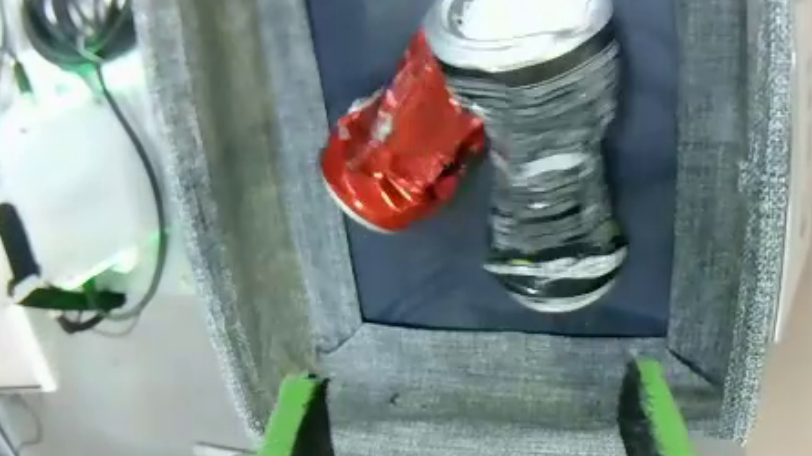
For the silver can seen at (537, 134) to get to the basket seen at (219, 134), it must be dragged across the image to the left.
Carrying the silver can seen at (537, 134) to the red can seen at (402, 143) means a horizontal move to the left in the frame.
